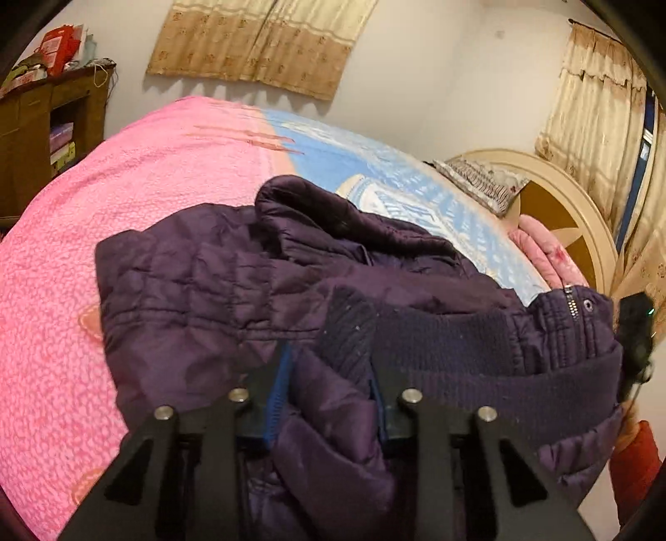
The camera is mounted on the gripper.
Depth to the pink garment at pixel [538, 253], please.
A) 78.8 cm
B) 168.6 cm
A) 78.8 cm
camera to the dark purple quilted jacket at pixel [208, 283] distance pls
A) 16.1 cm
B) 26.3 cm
A) 16.1 cm
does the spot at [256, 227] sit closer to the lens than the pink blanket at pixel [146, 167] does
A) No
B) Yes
B) Yes
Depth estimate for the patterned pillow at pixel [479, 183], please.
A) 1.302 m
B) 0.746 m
A) 1.302 m
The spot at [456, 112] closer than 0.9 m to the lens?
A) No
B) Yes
A) No
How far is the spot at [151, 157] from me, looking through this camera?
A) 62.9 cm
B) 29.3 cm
B) 29.3 cm
